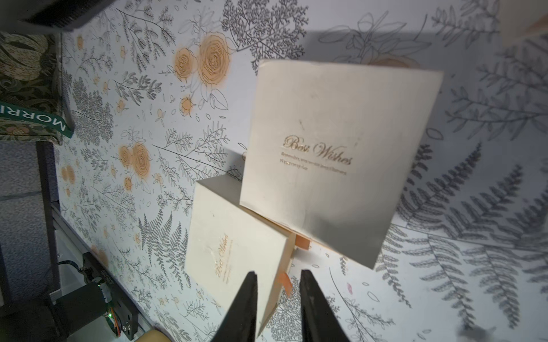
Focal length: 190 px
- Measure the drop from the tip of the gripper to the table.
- 6.5 centimetres
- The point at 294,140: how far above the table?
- 3.5 centimetres
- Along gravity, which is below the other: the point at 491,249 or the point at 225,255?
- the point at 491,249
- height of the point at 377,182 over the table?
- 3.5 centimetres
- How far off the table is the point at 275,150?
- 3.5 centimetres
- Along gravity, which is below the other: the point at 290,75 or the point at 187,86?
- the point at 187,86
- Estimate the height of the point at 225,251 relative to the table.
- 3.4 centimetres
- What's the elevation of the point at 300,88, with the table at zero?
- 3.5 centimetres
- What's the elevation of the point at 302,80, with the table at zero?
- 3.5 centimetres
